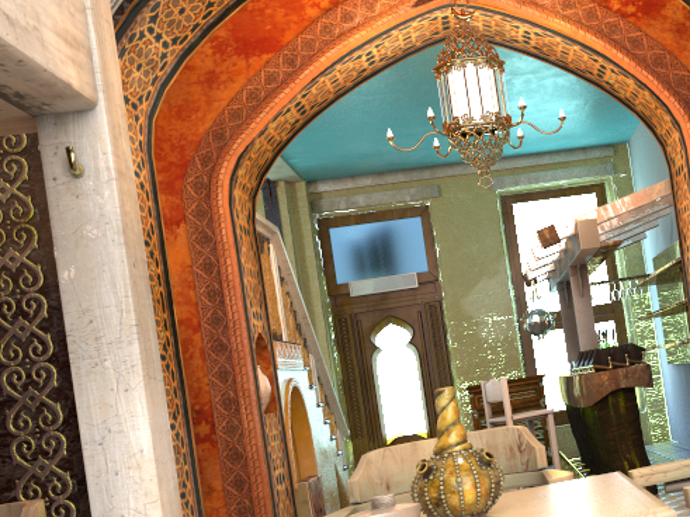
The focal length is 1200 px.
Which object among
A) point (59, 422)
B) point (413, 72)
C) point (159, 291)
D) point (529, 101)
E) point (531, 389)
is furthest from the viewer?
point (531, 389)

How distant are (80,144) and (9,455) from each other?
2589mm

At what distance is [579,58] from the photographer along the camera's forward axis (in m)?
10.4

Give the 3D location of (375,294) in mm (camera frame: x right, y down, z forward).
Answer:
(448, 504, 17878)

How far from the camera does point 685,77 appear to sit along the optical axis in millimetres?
9707

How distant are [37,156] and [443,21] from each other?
453 centimetres

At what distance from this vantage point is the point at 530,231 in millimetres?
17607

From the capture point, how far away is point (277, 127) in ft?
34.5

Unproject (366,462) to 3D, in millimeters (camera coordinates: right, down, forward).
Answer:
(79, 678, 4179)

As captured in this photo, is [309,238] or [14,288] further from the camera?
[309,238]

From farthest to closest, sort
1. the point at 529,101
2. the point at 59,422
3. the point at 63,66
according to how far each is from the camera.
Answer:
the point at 529,101
the point at 59,422
the point at 63,66

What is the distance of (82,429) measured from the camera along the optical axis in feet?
14.9

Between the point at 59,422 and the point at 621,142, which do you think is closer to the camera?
the point at 59,422

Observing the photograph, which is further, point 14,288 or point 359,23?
point 359,23

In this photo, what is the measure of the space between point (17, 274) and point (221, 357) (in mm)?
3211

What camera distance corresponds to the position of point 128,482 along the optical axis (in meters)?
4.49

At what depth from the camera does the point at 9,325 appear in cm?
677

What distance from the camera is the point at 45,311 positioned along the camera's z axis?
676cm

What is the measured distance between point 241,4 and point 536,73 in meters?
5.49

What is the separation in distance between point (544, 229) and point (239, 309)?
2751 mm

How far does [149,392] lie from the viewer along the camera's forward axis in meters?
4.56

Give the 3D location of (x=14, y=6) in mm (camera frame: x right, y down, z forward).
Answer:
(-876, -704, 3952)

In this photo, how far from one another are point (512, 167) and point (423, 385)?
10.9 ft
